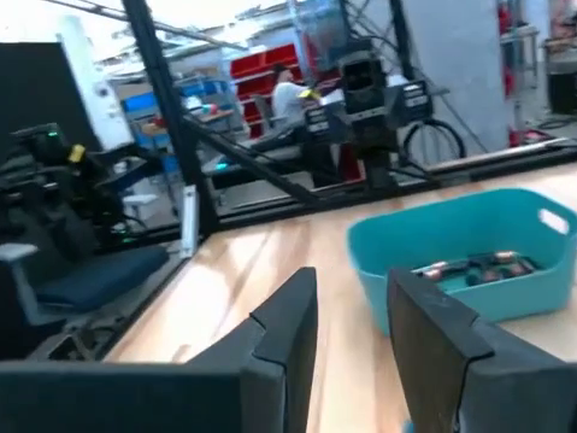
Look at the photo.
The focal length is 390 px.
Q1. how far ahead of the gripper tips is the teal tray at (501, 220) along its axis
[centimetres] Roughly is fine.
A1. 32 cm

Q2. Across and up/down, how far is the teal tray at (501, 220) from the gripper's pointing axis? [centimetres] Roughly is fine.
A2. 20 cm to the right, then 10 cm down

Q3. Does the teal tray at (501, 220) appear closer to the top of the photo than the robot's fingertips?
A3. yes

